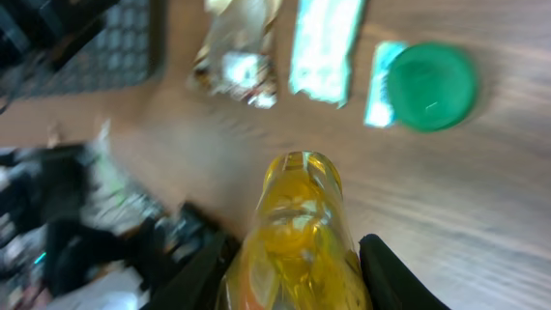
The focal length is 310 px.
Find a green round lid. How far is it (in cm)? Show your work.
Pixel: (432, 77)
Opposite edges: (421, 43), (443, 128)
Size in pixels = sqrt((443 - 421)^2 + (128 - 43)^2) = 88 px
Real size ≈ 6.3 cm
Depth = focal length * real size / size in pixels = 310 * 6.3 / 88 = 22.2 cm
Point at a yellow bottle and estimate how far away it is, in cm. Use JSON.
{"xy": [295, 270], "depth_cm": 8.1}
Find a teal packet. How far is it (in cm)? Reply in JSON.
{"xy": [332, 2], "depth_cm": 32.9}
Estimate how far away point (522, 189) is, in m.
0.267
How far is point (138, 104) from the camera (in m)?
0.694
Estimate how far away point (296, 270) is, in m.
0.081
